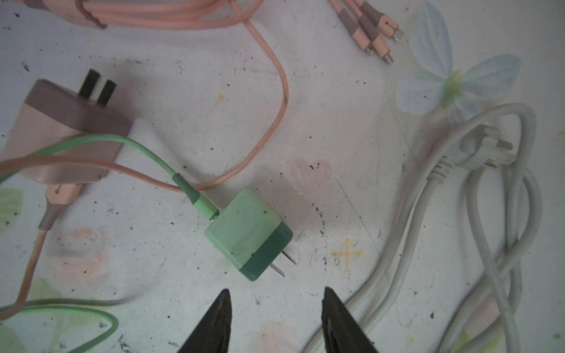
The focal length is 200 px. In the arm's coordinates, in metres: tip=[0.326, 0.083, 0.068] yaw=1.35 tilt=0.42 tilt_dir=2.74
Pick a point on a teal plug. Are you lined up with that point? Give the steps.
Teal plug: at (248, 232)
Where the gripper would land: (270, 267)
Gap right in the picture: about -0.014 m
Gap up in the picture: about 0.021 m
Picture right, in the arm's axes = (cos(yaw), sin(yaw)) = (cos(1.35), sin(1.35)) = (0.219, 0.976)
Picture up, in the arm's axes = (-sin(yaw), cos(yaw)) = (-0.976, 0.219)
Move = gap right * picture right + gap up * picture up = -0.014 * (0.219, 0.976) + 0.021 * (-0.976, 0.219) = (-0.024, -0.009) m
Goal = tip + move = (0.326, 0.083) + (-0.024, -0.009) = (0.302, 0.074) m
Length of the move = sqrt((-0.024)^2 + (-0.009)^2) = 0.026 m
Lined up (within 0.02 m)? 0.026 >= 0.02, so no
